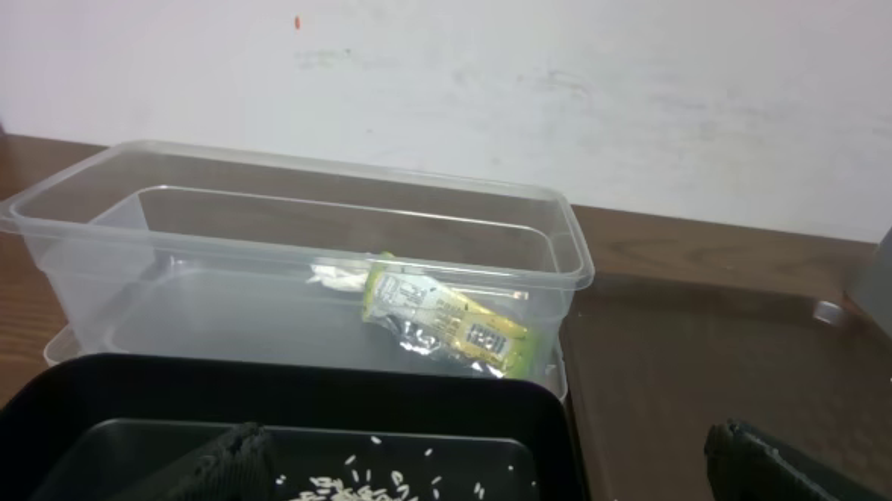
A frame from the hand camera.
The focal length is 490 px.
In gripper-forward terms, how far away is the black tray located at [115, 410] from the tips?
13.8 centimeters
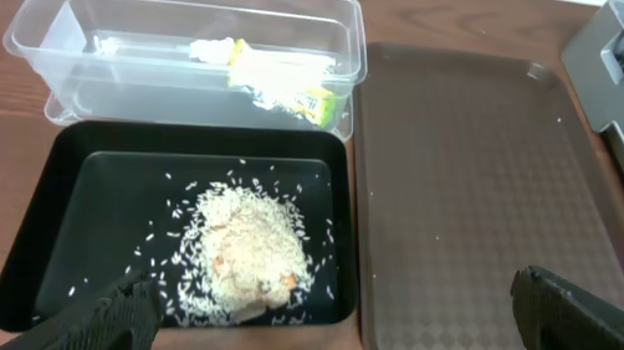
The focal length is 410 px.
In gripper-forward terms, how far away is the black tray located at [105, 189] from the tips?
25.7 centimeters
